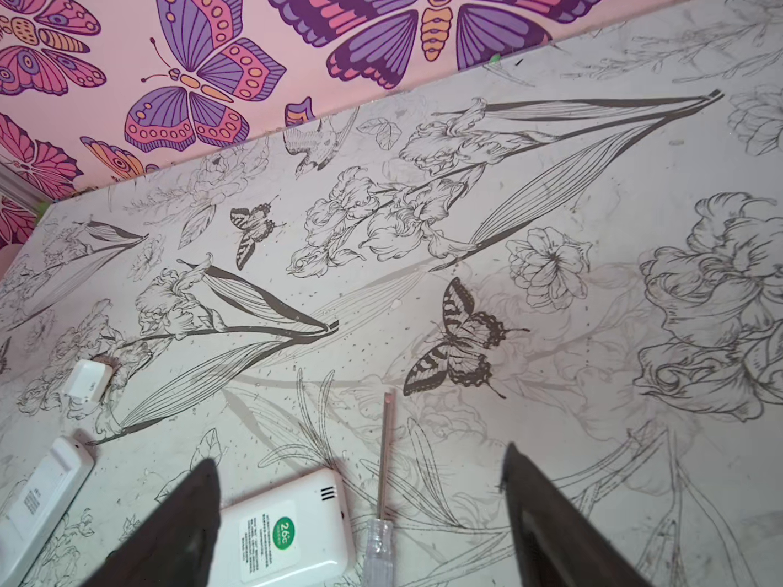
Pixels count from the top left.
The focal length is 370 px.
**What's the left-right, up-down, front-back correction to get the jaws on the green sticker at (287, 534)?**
4.3 centimeters to the left, 15.5 centimeters down, 7.5 centimeters forward.

